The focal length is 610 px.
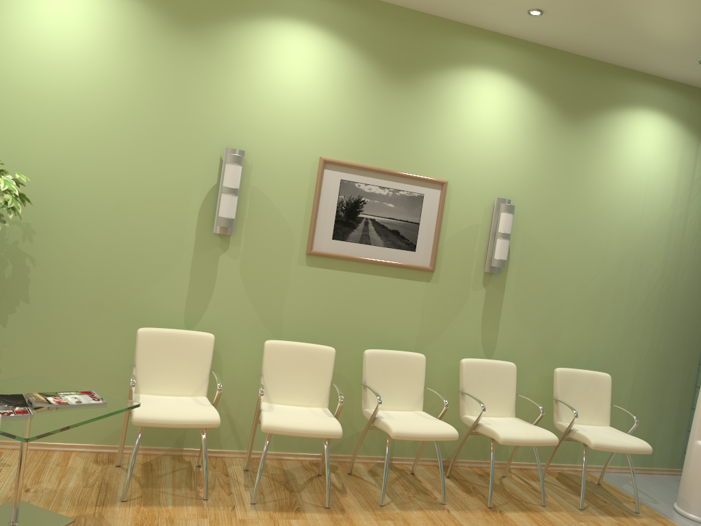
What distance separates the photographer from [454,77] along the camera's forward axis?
4.54 m

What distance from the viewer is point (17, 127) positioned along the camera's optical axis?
12.3 feet

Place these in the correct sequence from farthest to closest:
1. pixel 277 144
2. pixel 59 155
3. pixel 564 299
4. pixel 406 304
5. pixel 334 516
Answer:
1. pixel 564 299
2. pixel 406 304
3. pixel 277 144
4. pixel 59 155
5. pixel 334 516

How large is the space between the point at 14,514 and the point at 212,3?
10.5 feet

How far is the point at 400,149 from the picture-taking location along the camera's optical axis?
14.6 feet

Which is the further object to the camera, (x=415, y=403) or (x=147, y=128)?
(x=415, y=403)

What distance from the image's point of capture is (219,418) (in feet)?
11.5

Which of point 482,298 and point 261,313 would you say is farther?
point 482,298

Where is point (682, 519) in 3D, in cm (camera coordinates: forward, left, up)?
(433, -237, -183)

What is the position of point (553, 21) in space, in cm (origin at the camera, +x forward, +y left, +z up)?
(426, -142, 169)

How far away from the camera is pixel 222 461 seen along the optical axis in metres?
4.15

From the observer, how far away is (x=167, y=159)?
400 cm

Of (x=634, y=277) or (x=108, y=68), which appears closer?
(x=108, y=68)

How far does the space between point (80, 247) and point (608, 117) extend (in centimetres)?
411

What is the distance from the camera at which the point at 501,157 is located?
4688 millimetres

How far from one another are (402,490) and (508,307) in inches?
64.4

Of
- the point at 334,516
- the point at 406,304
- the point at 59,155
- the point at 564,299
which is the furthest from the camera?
the point at 564,299

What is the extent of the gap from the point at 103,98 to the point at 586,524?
4.17m

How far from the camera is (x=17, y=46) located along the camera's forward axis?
3.71 metres

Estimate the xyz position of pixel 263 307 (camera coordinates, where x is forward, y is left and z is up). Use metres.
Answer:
(4.25, 0.61, -0.31)

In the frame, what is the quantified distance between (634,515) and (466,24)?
374 cm

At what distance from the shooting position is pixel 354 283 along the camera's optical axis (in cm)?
443

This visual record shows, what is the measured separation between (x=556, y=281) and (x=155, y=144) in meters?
3.22
